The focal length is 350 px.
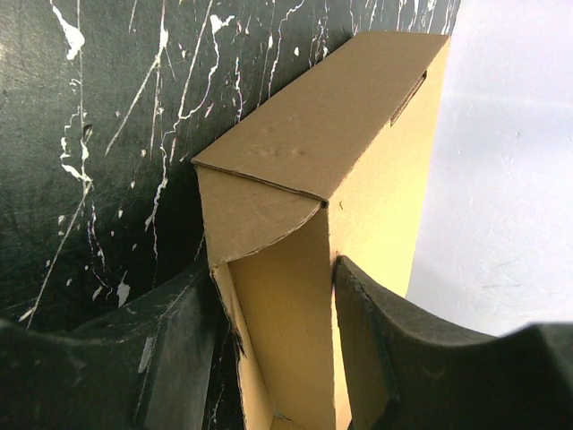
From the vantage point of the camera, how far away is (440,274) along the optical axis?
742 millimetres

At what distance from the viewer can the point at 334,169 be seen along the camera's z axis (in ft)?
0.404

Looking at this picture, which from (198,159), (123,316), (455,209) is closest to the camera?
(123,316)

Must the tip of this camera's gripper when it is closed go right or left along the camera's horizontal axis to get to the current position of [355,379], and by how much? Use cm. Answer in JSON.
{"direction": "right", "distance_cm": 2.3}

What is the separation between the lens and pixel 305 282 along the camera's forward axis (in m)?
0.138

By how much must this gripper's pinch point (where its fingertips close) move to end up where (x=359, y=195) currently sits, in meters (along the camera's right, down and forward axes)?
(0.033, -0.027, -0.011)

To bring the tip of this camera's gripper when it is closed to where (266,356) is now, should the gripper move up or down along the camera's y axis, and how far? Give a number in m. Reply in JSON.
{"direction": "down", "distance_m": 0.057}

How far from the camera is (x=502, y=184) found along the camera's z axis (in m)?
0.667

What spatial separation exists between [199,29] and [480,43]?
0.720 m

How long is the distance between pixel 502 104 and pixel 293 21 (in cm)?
63.9

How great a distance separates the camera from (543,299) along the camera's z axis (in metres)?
0.663

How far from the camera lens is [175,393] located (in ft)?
0.261

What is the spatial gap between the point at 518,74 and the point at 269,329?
715 millimetres

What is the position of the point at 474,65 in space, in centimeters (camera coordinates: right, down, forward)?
(37.3, -29.0, 66.4)

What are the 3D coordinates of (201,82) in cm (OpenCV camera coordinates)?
(-3.0, -5.1, 13.3)

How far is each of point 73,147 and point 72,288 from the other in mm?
44

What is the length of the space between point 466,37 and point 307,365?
28.81 inches

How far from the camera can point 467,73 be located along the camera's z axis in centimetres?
67.1

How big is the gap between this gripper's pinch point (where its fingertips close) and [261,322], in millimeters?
38

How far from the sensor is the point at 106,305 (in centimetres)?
12.2

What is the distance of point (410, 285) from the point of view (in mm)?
776

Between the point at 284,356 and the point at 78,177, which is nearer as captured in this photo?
the point at 78,177

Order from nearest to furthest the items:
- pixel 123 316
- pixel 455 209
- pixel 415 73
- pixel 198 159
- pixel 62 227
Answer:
1. pixel 123 316
2. pixel 62 227
3. pixel 198 159
4. pixel 415 73
5. pixel 455 209

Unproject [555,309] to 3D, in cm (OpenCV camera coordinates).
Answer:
(52.3, 17.5, 65.7)

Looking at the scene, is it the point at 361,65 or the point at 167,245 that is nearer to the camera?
the point at 167,245

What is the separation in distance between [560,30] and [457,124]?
213mm

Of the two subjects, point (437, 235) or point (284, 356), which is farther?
point (437, 235)
